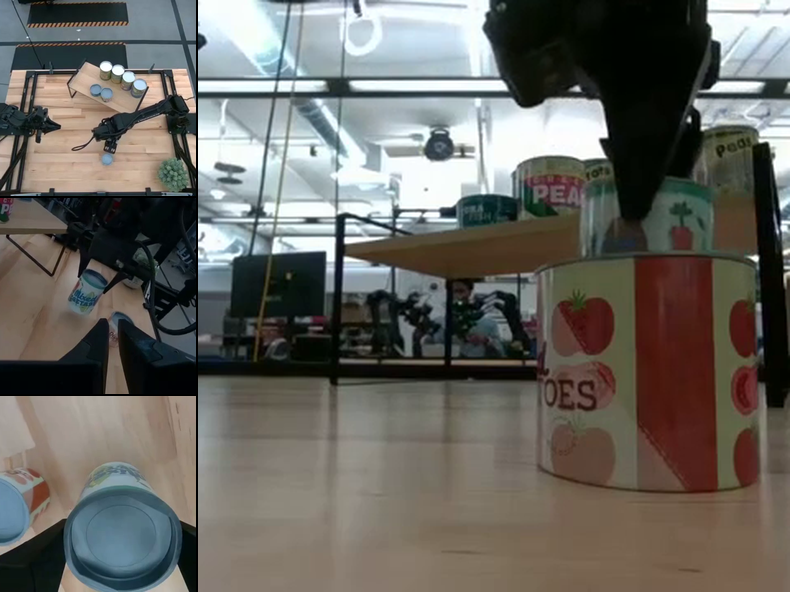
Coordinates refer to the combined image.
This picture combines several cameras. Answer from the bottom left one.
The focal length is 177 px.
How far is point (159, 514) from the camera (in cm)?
9.0
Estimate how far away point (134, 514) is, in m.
0.092
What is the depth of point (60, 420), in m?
0.180
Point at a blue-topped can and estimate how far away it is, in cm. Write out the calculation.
Pixel: (120, 538)
Edges: (73, 573), (159, 498)
Span in pixels = sqrt((159 - 73)^2 + (573 - 498)^2) = 114 px
Physical span ≈ 6.0 cm
Distance = focal length * physical span / span in pixels = 177 * 6.0 / 114 = 9.3 cm
